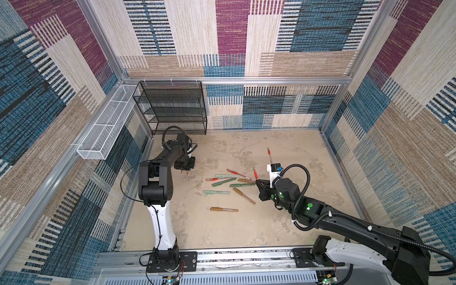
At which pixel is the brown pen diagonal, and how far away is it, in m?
(242, 194), 0.928 m
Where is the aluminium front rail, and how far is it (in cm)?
(107, 268), 73.9 cm
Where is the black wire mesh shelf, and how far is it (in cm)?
(169, 107), 111.1 cm
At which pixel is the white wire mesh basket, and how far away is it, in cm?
(98, 142), 72.0 cm
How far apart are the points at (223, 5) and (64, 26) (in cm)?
57.3
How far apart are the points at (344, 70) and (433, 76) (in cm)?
41.6
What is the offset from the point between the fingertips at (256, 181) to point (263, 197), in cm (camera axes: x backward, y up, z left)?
10.0, -4.5, -1.0
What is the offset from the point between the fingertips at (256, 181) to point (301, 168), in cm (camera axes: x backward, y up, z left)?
14.1, 7.1, -13.8
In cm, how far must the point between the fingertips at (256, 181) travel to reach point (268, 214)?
21.8
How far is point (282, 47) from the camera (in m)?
0.85
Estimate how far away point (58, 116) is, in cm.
60.1
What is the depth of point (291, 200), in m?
0.58
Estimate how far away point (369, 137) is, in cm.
85.2
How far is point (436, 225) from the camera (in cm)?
58.4
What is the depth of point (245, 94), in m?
1.06
